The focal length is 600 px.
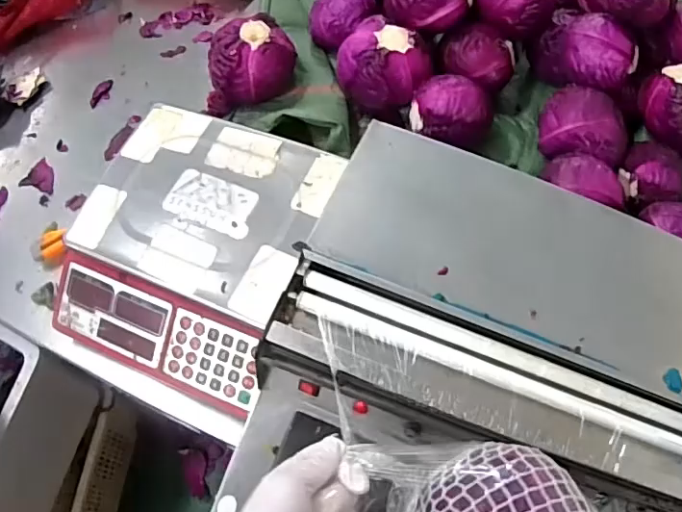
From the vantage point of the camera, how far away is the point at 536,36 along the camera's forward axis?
29.96 inches

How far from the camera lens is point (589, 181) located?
0.617 m

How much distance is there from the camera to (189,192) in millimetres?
644

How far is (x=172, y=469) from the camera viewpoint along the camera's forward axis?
1356 millimetres

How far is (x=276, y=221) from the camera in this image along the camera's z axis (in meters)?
0.622

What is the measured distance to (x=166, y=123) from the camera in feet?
2.272

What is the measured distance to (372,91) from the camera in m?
0.747

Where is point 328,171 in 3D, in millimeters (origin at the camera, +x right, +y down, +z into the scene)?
(-15, -92, 645)

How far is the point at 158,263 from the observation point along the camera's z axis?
2.001 ft

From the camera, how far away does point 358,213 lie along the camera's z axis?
1.830 feet

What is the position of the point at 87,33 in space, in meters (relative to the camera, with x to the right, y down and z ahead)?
(-0.479, -0.415, 0.974)
